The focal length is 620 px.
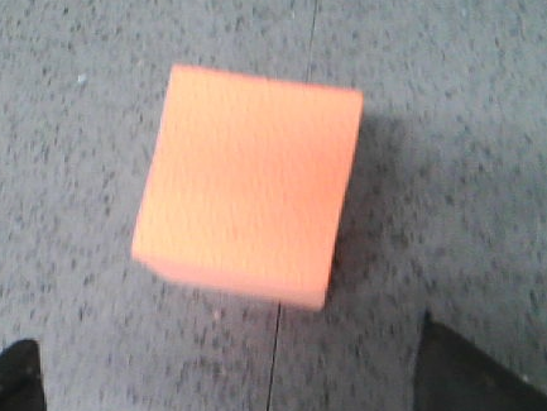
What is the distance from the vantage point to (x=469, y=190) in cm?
24.7

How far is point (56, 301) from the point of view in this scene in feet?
0.778

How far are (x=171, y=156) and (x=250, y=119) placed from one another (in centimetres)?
2.7

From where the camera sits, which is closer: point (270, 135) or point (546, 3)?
point (270, 135)

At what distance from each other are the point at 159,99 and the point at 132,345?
101 millimetres

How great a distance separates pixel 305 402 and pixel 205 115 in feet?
0.363

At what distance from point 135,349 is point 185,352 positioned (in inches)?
0.74

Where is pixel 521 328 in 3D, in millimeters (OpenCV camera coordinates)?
(89, 44, 234)

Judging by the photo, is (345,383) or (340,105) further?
(345,383)

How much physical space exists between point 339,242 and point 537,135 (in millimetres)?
87

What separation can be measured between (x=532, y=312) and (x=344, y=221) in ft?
0.242

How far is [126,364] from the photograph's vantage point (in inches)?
9.11

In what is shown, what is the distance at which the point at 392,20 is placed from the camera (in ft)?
0.870

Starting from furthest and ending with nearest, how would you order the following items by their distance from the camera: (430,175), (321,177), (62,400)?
(430,175) > (62,400) > (321,177)

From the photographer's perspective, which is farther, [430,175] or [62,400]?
[430,175]

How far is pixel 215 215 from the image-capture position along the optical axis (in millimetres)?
183

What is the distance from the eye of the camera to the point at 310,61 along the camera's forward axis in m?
0.261

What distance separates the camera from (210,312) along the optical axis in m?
0.236

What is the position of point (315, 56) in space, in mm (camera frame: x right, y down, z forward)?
(17, -62, 262)

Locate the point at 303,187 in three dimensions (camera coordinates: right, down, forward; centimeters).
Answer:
(0.9, -0.5, 18.5)

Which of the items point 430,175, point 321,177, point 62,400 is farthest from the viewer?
point 430,175

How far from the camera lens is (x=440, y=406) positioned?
0.106 metres

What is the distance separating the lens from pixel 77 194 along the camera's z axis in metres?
0.248
